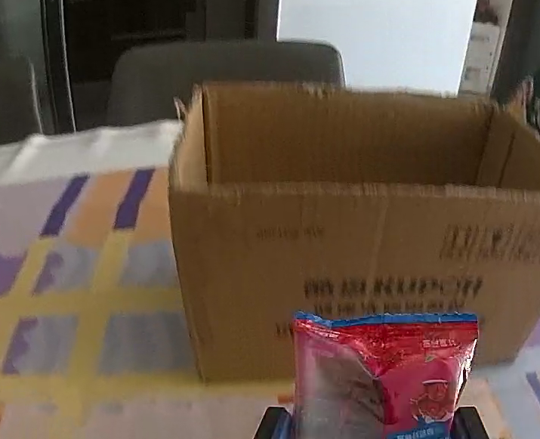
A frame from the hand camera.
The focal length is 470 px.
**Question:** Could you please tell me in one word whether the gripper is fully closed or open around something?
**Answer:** Open

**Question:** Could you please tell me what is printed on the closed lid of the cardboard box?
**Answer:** The cardboard box is actually open at the top, with no closed lid in view.

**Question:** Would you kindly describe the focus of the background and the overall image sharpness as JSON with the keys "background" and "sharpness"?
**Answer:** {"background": "blurry", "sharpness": "low"}

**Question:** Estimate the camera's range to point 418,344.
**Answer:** 11.8 cm

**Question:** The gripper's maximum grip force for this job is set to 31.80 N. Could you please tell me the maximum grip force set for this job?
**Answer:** 31.80 N

